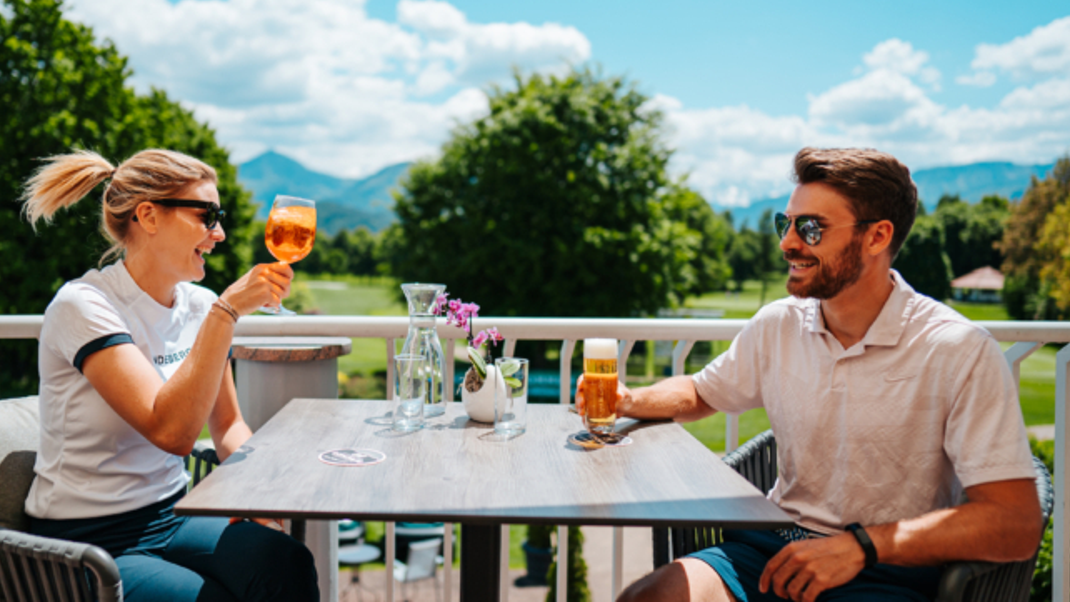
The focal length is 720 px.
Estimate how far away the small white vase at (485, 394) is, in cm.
193.9
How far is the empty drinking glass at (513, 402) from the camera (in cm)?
183.7
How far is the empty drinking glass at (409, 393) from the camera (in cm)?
186.9
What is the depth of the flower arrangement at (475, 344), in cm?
191.3
